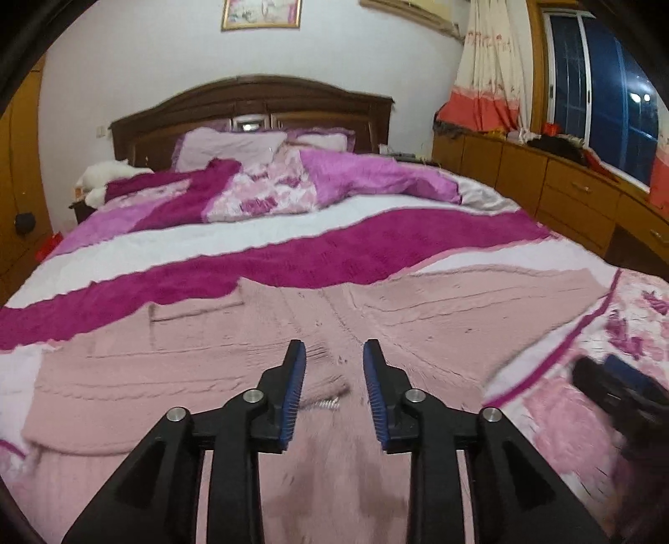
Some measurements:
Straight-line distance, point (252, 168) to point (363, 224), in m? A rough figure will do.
I get 0.73m.
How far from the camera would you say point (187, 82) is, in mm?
Depth: 1126mm.
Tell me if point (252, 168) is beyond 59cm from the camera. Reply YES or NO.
YES
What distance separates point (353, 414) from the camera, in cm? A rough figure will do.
19cm, roughly.
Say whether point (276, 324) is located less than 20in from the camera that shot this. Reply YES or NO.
YES
